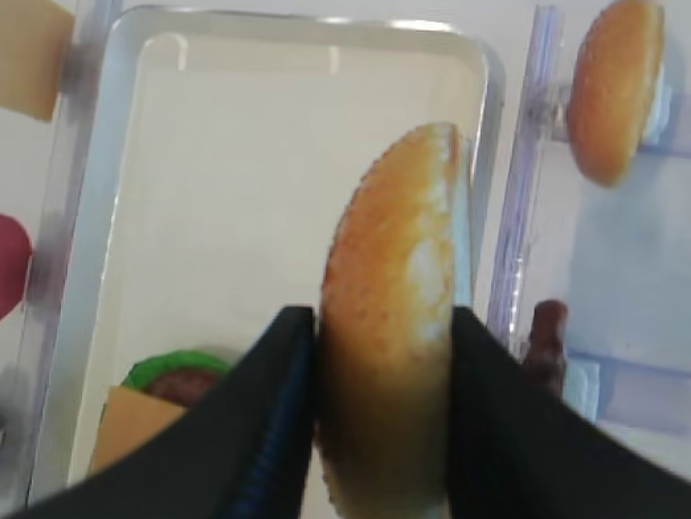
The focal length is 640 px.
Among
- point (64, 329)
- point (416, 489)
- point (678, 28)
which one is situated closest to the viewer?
point (416, 489)

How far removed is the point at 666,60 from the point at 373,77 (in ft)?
0.548

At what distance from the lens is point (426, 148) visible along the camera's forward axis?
0.396ft

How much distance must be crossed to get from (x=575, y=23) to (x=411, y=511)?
329mm

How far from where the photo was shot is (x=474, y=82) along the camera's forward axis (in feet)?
1.230

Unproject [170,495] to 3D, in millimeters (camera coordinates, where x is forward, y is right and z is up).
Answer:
(64, -16, -22)

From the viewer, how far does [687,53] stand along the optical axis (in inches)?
13.26

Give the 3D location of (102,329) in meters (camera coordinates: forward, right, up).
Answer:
(0.460, -0.167, -0.047)

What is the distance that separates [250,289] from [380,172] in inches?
12.19

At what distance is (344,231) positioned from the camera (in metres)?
0.121

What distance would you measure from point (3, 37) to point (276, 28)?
0.168 m

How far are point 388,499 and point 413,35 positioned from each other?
0.322 m

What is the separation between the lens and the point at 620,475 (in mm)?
66

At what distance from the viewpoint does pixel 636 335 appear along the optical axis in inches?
13.66

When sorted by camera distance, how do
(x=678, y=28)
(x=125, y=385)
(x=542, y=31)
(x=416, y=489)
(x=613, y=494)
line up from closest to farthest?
1. (x=613, y=494)
2. (x=416, y=489)
3. (x=678, y=28)
4. (x=542, y=31)
5. (x=125, y=385)

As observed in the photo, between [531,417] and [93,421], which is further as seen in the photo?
[93,421]

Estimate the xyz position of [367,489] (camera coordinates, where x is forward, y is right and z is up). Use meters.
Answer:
(0.111, 0.004, -0.038)

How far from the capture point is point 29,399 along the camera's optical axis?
0.474m

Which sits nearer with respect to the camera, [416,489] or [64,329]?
[416,489]

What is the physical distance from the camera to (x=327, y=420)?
11.5 cm

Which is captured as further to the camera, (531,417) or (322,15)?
(322,15)

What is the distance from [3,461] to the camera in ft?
1.559

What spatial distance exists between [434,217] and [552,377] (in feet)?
0.614
